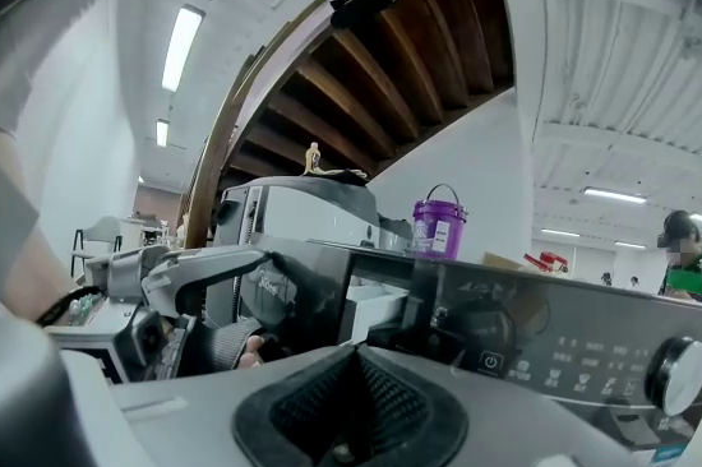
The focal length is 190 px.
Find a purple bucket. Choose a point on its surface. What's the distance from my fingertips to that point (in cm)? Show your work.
Where the fingertips would meet: at (348, 342), depth ≈ 10.7 cm
Purple bucket: at (438, 226), depth ≈ 50.5 cm
Ahead = object depth - fingertip depth = 50.5 - 10.7 = 39.8 cm
Right of the fingertips ≈ 22.1 cm
Down from the fingertips ≈ -12.1 cm
Total distance = √(ahead² + right² + down²) = √(39.8² + 22.1² + (-12.1)²) = 47.1 cm
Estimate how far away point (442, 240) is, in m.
0.50
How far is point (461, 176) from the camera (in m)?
1.44
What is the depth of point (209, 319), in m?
0.69
